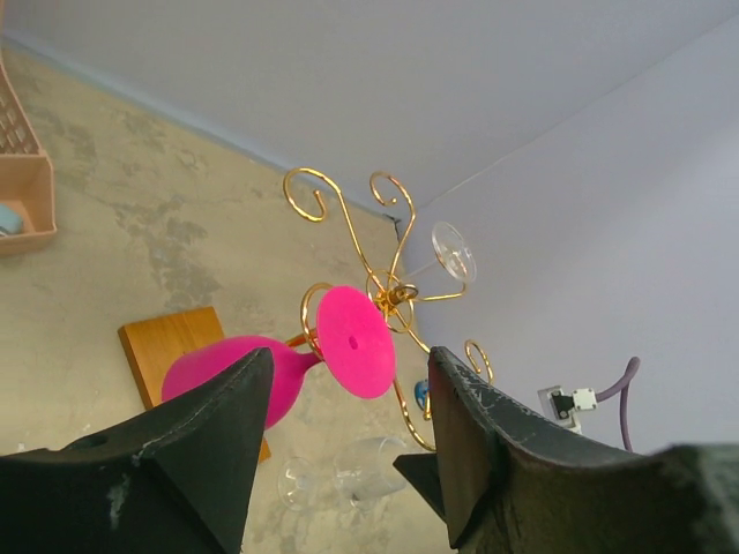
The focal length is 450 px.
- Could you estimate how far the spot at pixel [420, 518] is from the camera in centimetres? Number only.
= 75.7
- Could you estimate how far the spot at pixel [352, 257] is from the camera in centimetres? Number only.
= 91.4
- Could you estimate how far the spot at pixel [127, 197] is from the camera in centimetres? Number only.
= 58.9
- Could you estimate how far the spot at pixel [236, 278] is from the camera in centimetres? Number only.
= 67.1
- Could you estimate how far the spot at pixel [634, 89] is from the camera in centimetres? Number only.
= 83.4
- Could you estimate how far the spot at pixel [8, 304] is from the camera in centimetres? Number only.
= 44.3
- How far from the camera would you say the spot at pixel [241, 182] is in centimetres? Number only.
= 76.2
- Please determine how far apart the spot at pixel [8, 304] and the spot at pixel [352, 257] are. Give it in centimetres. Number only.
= 57.4
